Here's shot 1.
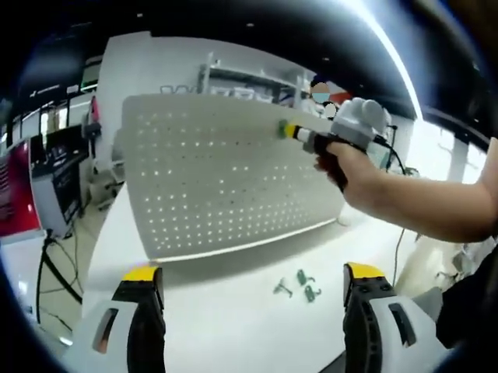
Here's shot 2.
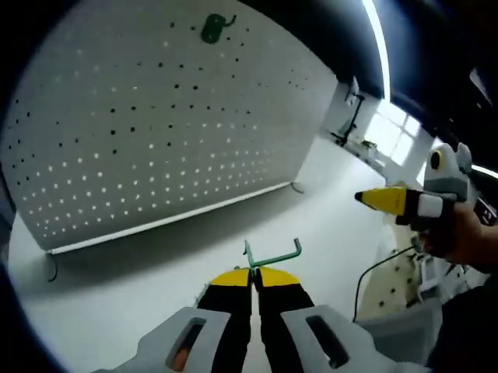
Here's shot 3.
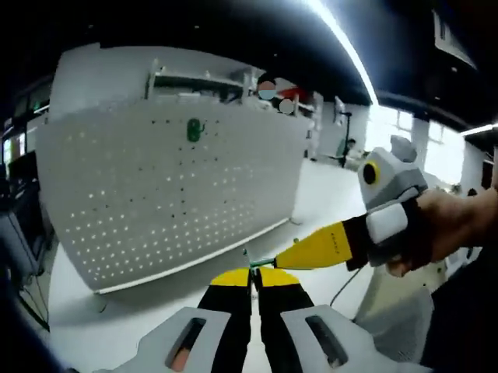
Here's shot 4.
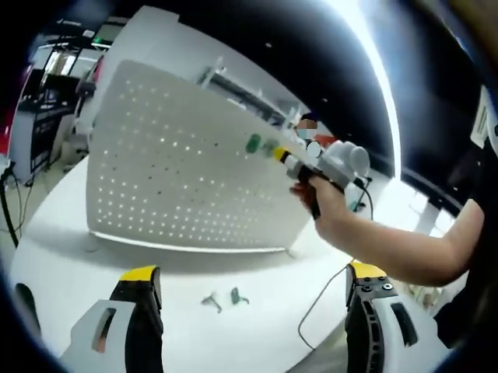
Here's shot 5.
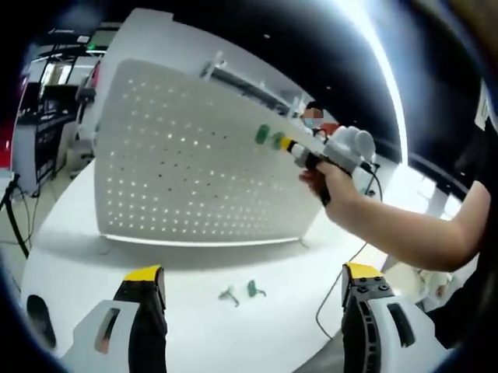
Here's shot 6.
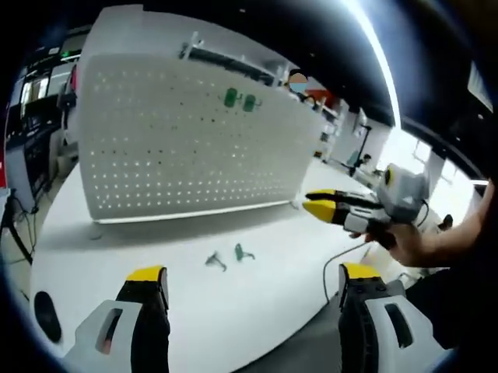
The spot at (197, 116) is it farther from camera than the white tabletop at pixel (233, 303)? Yep.
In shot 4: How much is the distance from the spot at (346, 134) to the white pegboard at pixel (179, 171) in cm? roughly 463.9 centimeters
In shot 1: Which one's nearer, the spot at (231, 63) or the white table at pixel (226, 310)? The white table at pixel (226, 310), by the look of it.
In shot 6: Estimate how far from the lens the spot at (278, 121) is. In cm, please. It's about 42.6 centimeters away.
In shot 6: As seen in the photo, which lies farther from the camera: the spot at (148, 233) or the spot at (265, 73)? The spot at (265, 73) is farther.
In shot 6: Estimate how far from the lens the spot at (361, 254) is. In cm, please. That's 46.5 centimeters.
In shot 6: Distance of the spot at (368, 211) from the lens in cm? 18.4 centimeters.
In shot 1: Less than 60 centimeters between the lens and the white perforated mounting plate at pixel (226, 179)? Yep.
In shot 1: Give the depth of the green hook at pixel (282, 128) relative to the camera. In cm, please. It's roughly 34.2 centimeters from the lens.
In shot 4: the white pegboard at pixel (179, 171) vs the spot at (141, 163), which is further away It would be the white pegboard at pixel (179, 171).
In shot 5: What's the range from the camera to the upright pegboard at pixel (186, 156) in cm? That's 28.8 centimeters.
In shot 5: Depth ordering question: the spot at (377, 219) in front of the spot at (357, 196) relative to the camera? Yep.
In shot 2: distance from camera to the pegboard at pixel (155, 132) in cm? Its depth is about 17.4 centimeters.
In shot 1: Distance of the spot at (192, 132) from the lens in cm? Approximately 26.5 centimeters.
